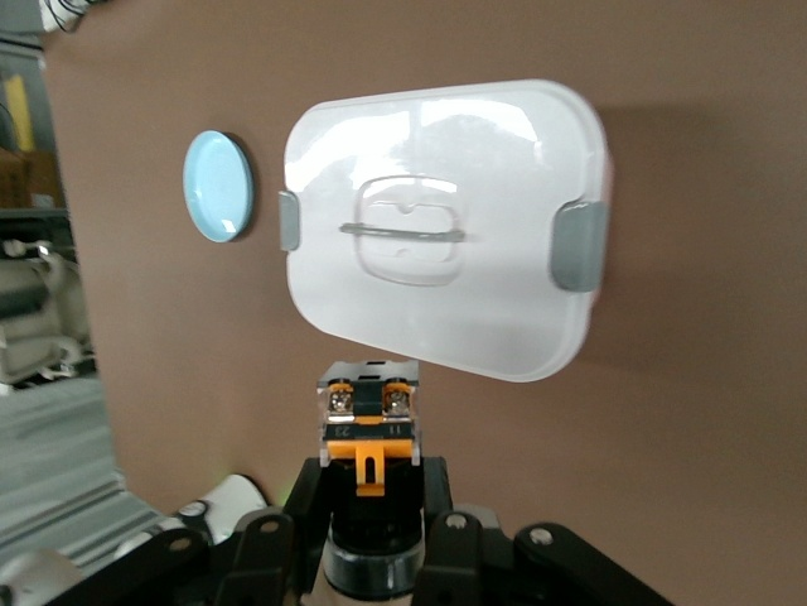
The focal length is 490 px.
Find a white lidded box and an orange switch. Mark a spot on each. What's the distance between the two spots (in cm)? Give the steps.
White lidded box: at (440, 253), depth ≈ 43.6 cm
Orange switch: at (371, 429), depth ≈ 14.0 cm
Difference in the image plane ≈ 9.1 cm
Depth difference = 43.6 − 14.0 = 29.6 cm
Distance = √(difference in the image plane² + depth difference²) = √(9.1² + 29.6²) = 31.0 cm
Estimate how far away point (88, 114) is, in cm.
110.0
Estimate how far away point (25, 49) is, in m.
1.182
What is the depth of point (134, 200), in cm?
104.9
